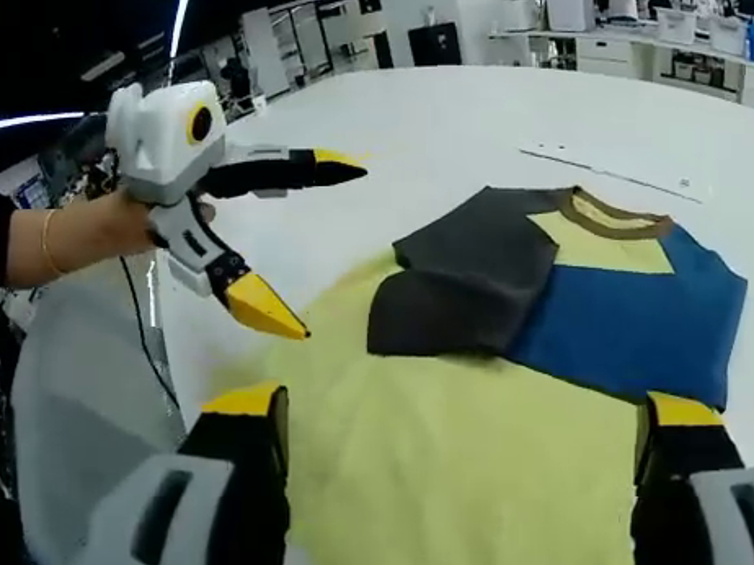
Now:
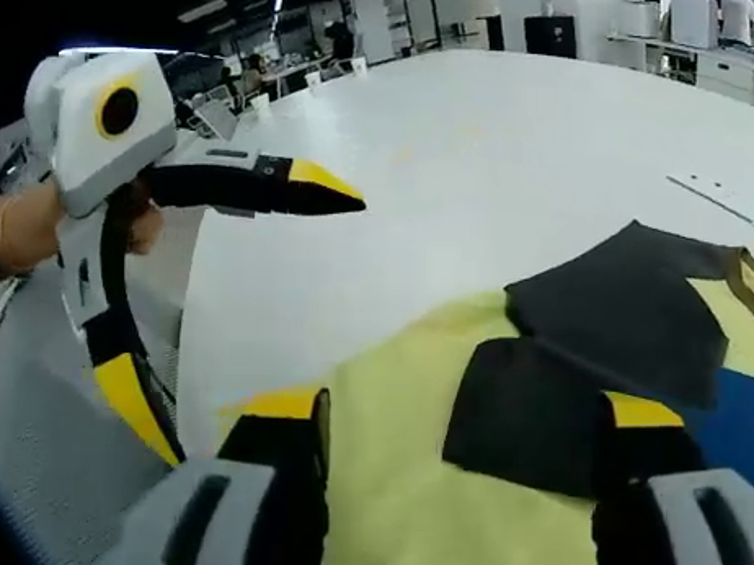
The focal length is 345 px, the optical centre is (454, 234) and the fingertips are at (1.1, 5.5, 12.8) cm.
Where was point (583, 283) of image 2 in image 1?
[446, 231]
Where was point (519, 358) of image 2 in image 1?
[407, 282]
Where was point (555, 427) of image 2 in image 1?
[437, 316]
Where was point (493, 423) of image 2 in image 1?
[398, 324]
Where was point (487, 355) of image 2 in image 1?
[387, 286]
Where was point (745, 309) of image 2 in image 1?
[576, 226]
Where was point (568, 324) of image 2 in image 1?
[438, 256]
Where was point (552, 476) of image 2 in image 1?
[440, 345]
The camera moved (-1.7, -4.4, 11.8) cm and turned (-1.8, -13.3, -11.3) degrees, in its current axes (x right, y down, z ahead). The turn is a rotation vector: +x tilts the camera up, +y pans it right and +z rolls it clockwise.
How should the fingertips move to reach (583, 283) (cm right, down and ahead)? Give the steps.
In image 1: (446, 231)
Lens distortion: small
With the camera's turn undone = (446, 231) rotated by (1.8, 13.3, 11.3) degrees = (529, 226)
Shift in y = 226 - 283 = -57 px
Pixels from centre = 226 - 234 = -8 px
Depth = (focal length × move down - pixels from centre × move ahead) / shift = (345 × (-4.4) - (-8) × 11.8) / (-57) = (-1518 - (-94.4)) / (-57) = -1423.6 / (-57) = 25.0 cm
Right of the camera ≈ 9.9 cm
Down from the camera ≈ 3.8 cm
From the fingertips = (right, down, depth) - fingertips = (9.9, 3.8, 25.0) - (1.1, 5.5, 12.8) = (8.8, -1.7, 12.2) cm
Between the fingers? no
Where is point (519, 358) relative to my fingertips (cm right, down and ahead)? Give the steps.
In image 1: (407, 282)
Lens distortion: too large to triangulate
Estimated depth ≈ 19.9 cm
Right of the camera ≈ 4.0 cm
Down from the camera ≈ 7.6 cm
From the fingertips = (right, down, depth) - fingertips = (4.0, 7.6, 19.9) - (1.1, 5.5, 12.8) = (2.9, 2.1, 7.1) cm
Between the fingers? no
